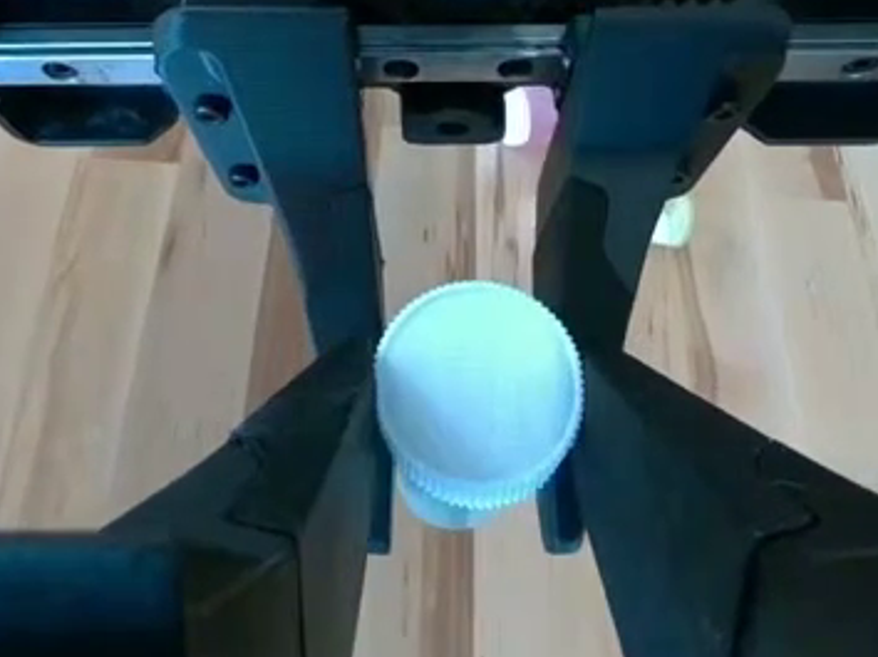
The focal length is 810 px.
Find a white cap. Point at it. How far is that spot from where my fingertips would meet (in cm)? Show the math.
Where the fingertips would meet: pixel (486, 377), depth ~ 11.0 cm
White cap: pixel (474, 358), depth ~ 9.8 cm
Forward = object depth - fingertip depth = 9.8 - 11.0 = -1.2 cm
Right of the fingertips ~ -0.2 cm
Down from the fingertips ~ -0.4 cm
Distance = sqrt(forward**2 + right**2 + down**2) = sqrt((-1.2)**2 + (-0.2)**2 + (-0.4)**2) = 1.3 cm
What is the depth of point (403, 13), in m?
0.128
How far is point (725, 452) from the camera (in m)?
0.073
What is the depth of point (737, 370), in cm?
32.4
